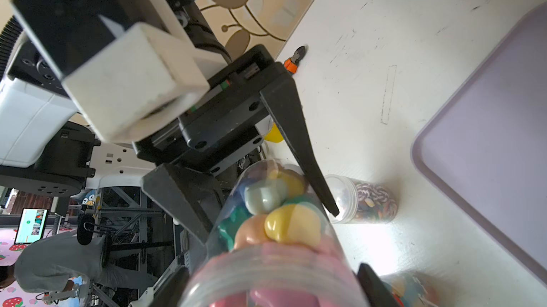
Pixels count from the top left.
Laterally, the lilac tray seen at (508, 149) lies away from the gripper tips by 25.6cm right.
The forward offset of the lilac tray seen at (508, 149) from the gripper's fingertips along the approach axis is 16.5cm.
